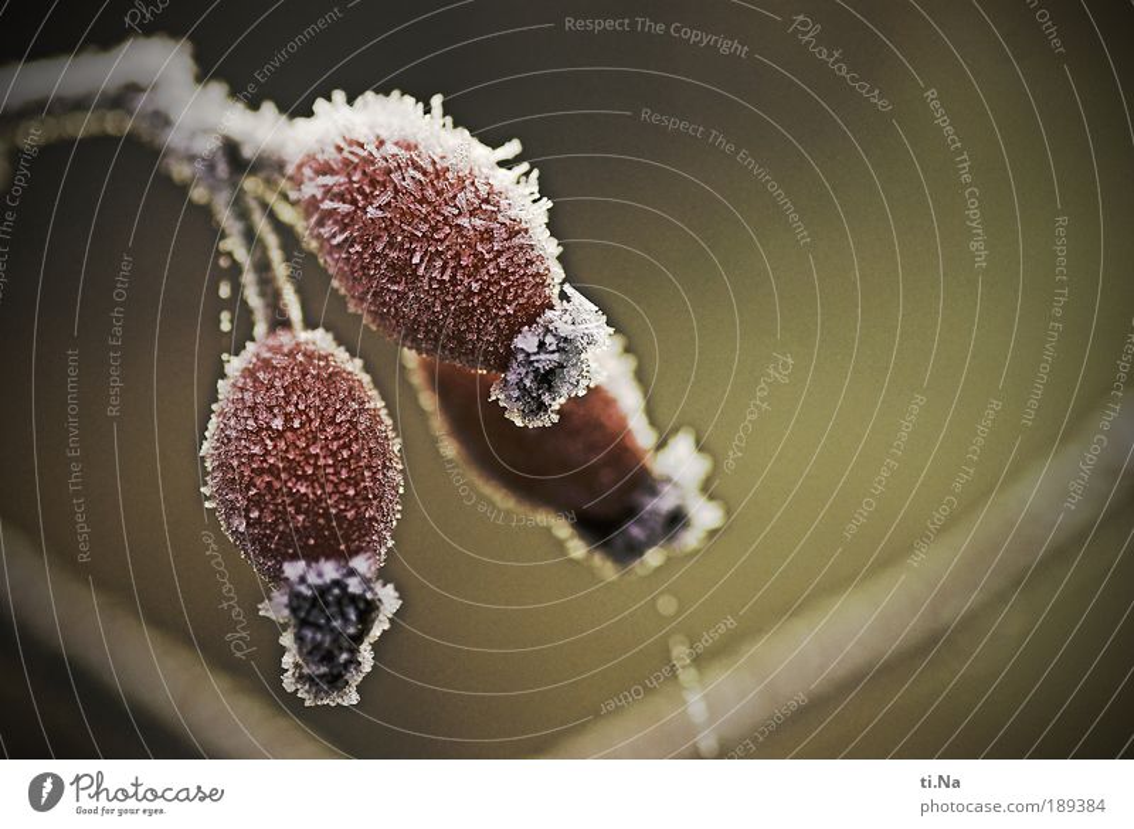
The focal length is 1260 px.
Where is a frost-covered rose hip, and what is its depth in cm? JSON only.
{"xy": [309, 499], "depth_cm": 7.2}
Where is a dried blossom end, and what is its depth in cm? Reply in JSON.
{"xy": [329, 627], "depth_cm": 7.3}
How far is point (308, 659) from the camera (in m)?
0.073
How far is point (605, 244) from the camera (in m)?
0.109
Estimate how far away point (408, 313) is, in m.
0.075
